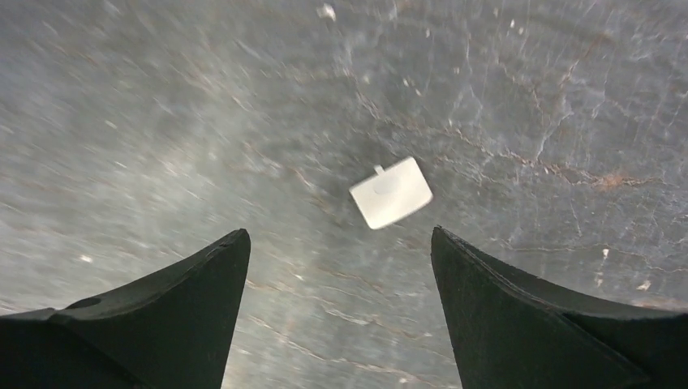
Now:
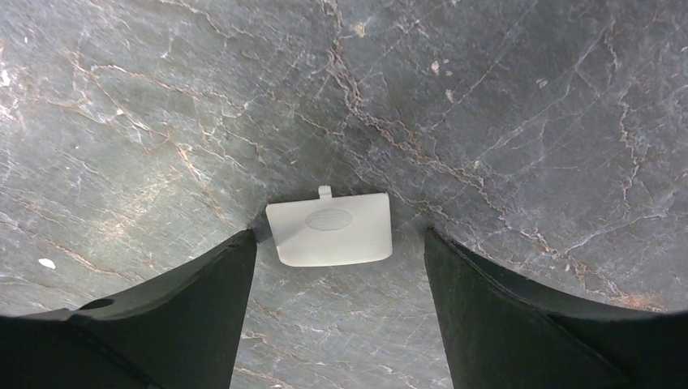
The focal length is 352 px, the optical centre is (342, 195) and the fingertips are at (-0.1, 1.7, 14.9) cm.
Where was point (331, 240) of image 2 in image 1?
[392, 198]
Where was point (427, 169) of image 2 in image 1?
[427, 135]
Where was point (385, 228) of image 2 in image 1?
[422, 181]
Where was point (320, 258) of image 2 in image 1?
[390, 214]
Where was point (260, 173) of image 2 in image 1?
[342, 171]
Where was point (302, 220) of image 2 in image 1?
[371, 191]
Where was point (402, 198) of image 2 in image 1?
[422, 159]
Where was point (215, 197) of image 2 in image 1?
[320, 197]
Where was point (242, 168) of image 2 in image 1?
[332, 172]
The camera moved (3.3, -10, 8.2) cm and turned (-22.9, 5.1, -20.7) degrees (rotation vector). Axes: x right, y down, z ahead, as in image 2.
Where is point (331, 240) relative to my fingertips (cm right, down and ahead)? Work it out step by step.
Match in image 1: (392, 198)
Lens distortion: small
Corrected for the turn = (392, 198) rotated by (22.9, -5.1, 20.7) degrees = (385, 67)
Disparity in y = 67 - 240 = -173 px
Pixels from centre = 67 - 195 = -128 px
Depth = (focal length · move down - pixels from centre · move ahead) / disparity = (352 · (-10) - (-128) · 8.2) / (-173) = (-3520 - (-1049.6)) / (-173) = -2470.4 / (-173) = 14.3 cm
Right of the camera = (x - centre x) · depth / focal length = (331 - 342) · 14.3 / 352 = -0.4 cm
Down from the camera = (y - centre y) · depth / focal length = (240 - 195) · 14.3 / 352 = 1.8 cm
From the fingertips = (right, down, depth) - fingertips = (-0.4, 1.8, 14.3) - (-0.1, 1.7, 14.9) = (-0.3, 0.1, -0.6) cm
Would the fingertips close on that exact spot? yes
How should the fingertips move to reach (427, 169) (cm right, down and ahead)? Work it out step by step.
Match in image 1: (427, 135)
Lens distortion: small
Corrected for the turn = (427, 135) rotated by (22.9, -5.1, 20.7) degrees = (449, 12)
Disparity in y = 12 - 169 = -157 px
Pixels from centre = 12 - 195 = -183 px
Depth = (focal length · move down - pixels from centre · move ahead) / disparity = (352 · (-10) - (-183) · 8.2) / (-157) = (-3520 - (-1500.6)) / (-157) = -2019.4 / (-157) = 12.9 cm
Right of the camera = (x - centre x) · depth / focal length = (427 - 342) · 12.9 / 352 = 3.1 cm
Down from the camera = (y - centre y) · depth / focal length = (169 - 195) · 12.9 / 352 = -1.0 cm
From the fingertips = (right, down, depth) - fingertips = (3.1, -1.0, 12.9) - (-0.1, 1.7, 14.9) = (3.2, -2.7, -2.0) cm
Would the fingertips close on that exact spot? no
